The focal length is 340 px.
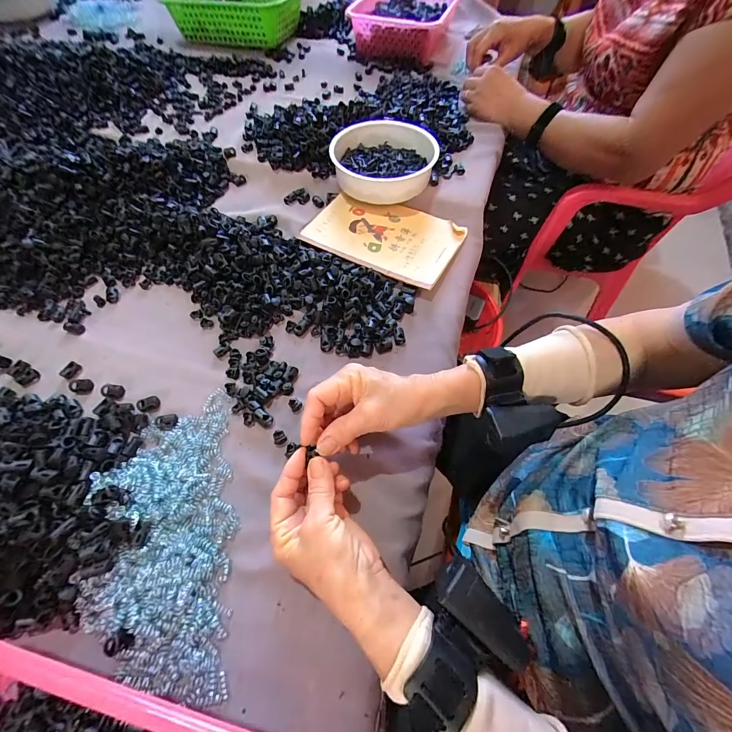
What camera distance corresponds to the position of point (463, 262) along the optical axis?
18.65 inches

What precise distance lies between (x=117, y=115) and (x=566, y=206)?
0.86 m

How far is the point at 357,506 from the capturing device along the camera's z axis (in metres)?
0.31

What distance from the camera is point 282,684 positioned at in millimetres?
252

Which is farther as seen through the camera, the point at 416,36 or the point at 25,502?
the point at 416,36

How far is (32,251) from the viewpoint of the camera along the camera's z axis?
1.432ft

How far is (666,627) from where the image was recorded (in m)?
0.17

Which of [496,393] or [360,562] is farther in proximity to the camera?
[496,393]

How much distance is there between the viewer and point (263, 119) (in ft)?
1.96

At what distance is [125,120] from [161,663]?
2.702 ft

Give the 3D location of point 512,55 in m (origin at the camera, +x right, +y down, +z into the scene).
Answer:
(0.302, -0.639, 0.691)

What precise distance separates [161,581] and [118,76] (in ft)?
2.92

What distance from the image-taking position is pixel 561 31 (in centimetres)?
70.6

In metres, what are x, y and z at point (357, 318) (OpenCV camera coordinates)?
(-0.010, -0.059, 0.415)

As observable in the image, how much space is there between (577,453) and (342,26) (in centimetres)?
112.7

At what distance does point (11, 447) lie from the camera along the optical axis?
0.30 meters

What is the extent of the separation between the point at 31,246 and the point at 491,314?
72.5cm

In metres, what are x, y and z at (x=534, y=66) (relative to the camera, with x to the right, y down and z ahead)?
(0.374, -0.666, 0.746)

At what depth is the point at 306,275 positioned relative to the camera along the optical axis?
1.423ft

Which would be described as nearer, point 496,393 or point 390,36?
point 496,393

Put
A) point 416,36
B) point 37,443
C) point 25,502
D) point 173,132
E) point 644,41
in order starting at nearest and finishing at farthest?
point 25,502 < point 37,443 < point 644,41 < point 173,132 < point 416,36

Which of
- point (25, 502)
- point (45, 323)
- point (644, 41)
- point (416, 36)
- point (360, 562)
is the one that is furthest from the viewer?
point (416, 36)

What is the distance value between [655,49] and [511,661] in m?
0.77
